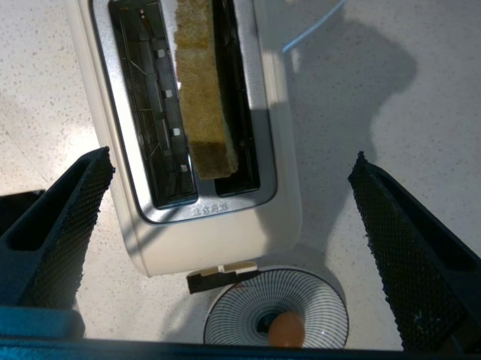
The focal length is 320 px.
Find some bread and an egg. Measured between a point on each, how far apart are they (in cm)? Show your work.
Bread: pixel (211, 148), depth ≈ 13.0 cm
Egg: pixel (287, 325), depth ≈ 37.7 cm
Gap in the image plane ≈ 20.9 cm
Depth gap = 37.7 - 13.0 = 24.7 cm
Distance = sqrt(gap in the image plane^2 + depth gap^2) = sqrt(20.9^2 + 24.7^2) = 32.4 cm
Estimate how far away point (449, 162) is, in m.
0.37
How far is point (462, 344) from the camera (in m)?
0.07
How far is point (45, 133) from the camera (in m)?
0.34
